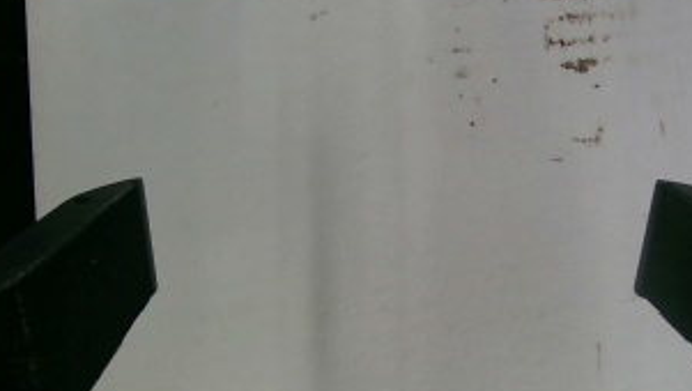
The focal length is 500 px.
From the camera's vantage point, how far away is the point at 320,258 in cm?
21.6

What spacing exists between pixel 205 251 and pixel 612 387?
0.617 feet

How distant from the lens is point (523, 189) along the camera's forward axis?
22.0 cm

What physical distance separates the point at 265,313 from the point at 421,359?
7.0cm

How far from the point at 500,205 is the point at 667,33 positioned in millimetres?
111

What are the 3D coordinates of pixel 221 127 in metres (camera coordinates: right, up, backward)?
(-0.053, 0.029, -0.211)

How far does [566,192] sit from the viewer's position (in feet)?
0.72

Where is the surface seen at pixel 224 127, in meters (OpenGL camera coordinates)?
(-0.052, 0.029, -0.211)

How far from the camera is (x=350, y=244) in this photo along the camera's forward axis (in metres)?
0.22

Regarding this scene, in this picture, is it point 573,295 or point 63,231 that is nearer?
point 63,231

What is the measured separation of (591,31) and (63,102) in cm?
23.2

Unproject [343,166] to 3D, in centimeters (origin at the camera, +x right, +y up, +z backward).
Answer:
(-0.1, 1.3, -21.5)

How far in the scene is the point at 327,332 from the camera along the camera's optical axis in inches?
8.54

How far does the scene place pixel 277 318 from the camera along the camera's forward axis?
0.21 m

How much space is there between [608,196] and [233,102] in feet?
0.56

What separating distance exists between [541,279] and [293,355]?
0.11 metres

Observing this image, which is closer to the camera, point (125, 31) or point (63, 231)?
point (63, 231)

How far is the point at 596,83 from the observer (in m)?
0.22

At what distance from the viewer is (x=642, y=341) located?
22.5cm

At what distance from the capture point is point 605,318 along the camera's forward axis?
22.4cm

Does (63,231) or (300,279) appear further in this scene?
(300,279)
